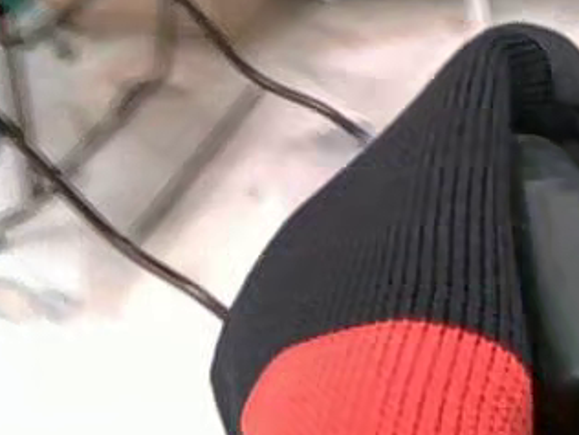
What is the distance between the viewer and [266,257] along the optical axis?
0.296 feet

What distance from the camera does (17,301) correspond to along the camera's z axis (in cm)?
135.2

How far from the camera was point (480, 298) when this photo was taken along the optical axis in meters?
0.07

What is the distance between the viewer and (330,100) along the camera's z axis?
1498 millimetres

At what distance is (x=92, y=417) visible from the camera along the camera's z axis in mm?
1138

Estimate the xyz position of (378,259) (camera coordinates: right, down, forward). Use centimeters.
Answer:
(0.9, 0.4, 6.9)

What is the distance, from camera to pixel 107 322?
4.127 feet

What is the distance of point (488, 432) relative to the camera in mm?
71

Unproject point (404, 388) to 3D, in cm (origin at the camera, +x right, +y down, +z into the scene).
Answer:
(1.1, 1.7, 7.1)

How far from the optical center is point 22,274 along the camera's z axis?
1.40m

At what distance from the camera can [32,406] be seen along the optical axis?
46.90 inches

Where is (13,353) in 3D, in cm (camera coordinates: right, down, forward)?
(-45.0, 22.3, 127.4)
